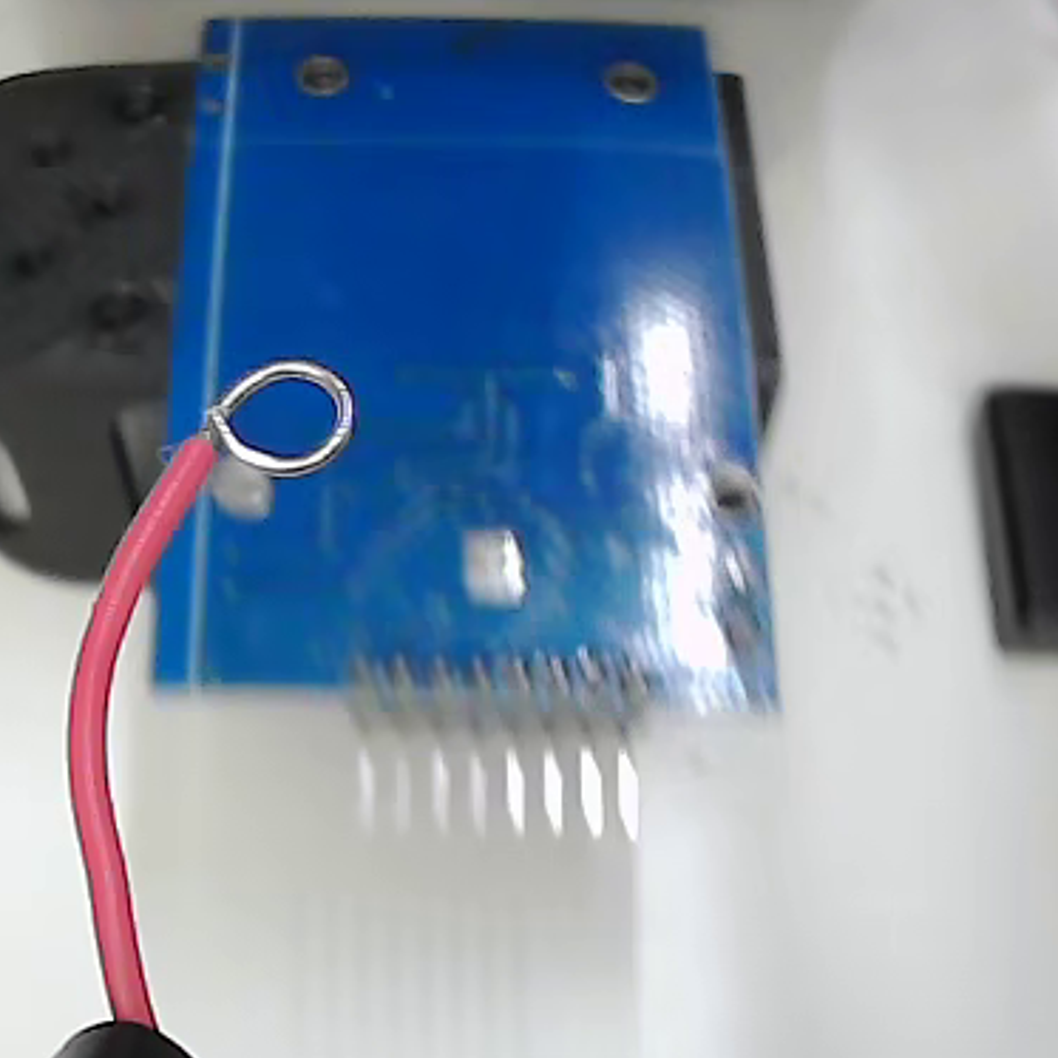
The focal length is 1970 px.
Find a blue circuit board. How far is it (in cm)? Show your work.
Location: (438, 211)
Edges: (176, 357), (752, 373)
Apparent span = sqrt((752 - 176)^2 + (373 - 357)^2) = 576 px
Real span ≈ 8.7 cm
Depth = focal length * real span / apparent span = 1970 * 8.7 / 576 = 29.8 cm
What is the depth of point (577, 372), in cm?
28.9
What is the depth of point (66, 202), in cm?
30.6
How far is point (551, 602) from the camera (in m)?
0.274
